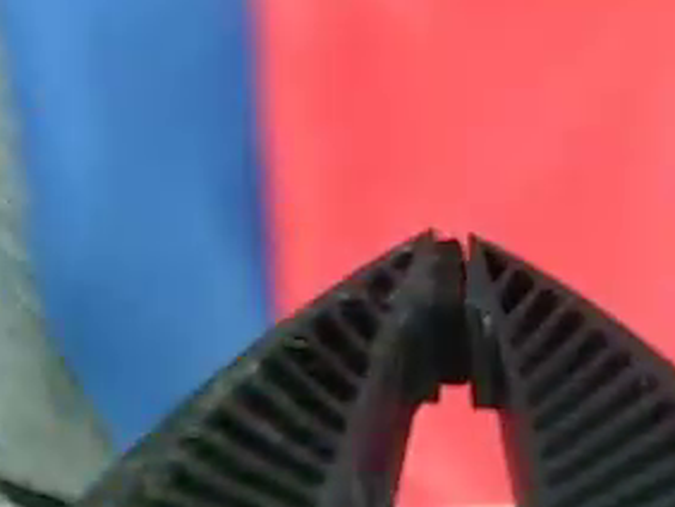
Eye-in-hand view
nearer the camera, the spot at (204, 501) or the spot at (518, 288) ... The spot at (204, 501).
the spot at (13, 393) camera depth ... 29.4 cm.
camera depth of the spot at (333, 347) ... 11.9 cm.
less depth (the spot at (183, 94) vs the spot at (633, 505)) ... The spot at (633, 505).
